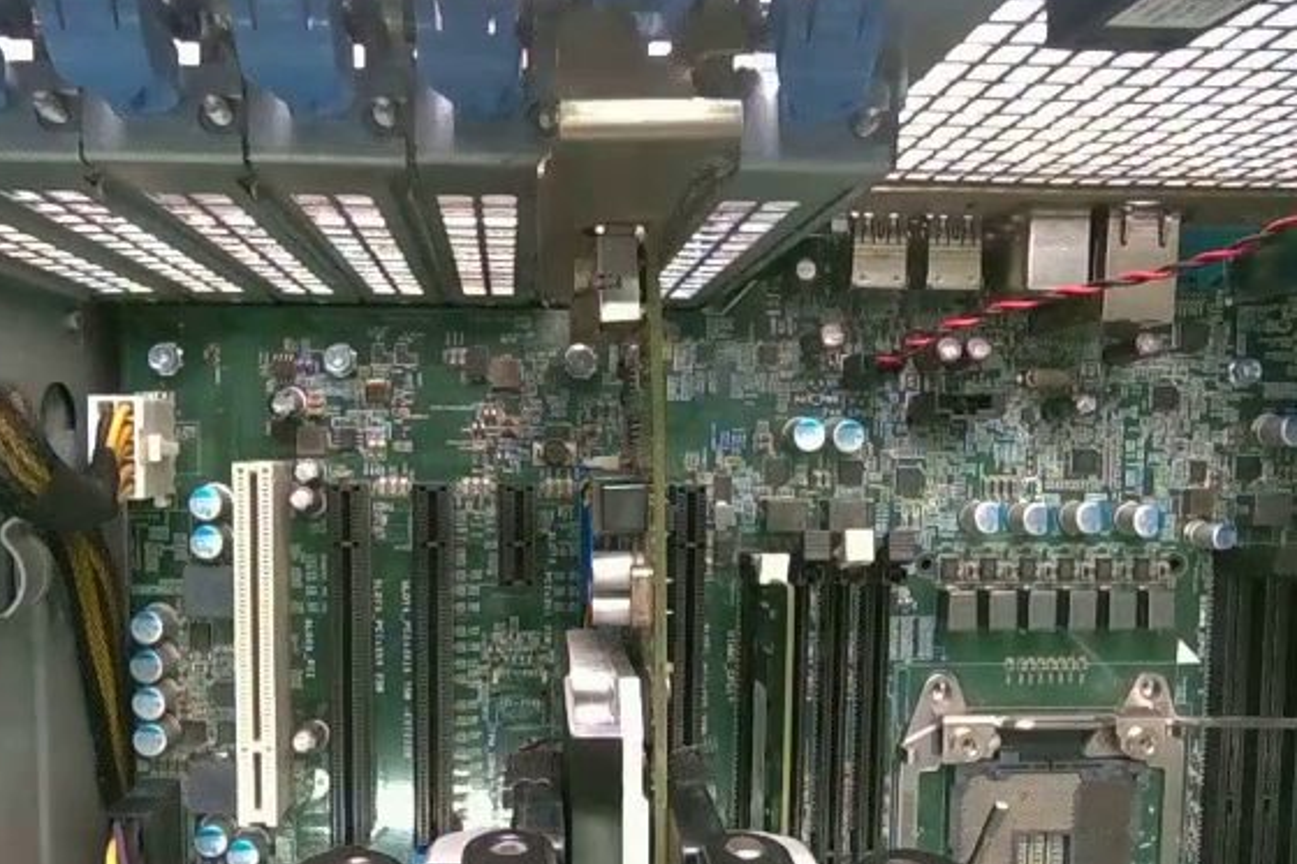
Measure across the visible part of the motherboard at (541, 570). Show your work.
True span ≈ 27.8 cm
Edges: (127, 548), (1228, 608)
Span in pixels = sqrt((1228 - 127)^2 + (608 - 548)^2) = 1103 px
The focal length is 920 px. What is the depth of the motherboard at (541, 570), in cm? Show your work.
Distance from the camera = focal length * true span / span in pixels = 920 * 27.8 / 1103 = 23.2 cm
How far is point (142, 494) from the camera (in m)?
0.199
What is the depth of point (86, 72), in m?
0.101
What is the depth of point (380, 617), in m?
0.224
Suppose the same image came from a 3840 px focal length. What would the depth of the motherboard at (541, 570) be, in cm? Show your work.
Distance from the camera = focal length * true span / span in pixels = 3840 * 27.8 / 1103 = 96.8 cm
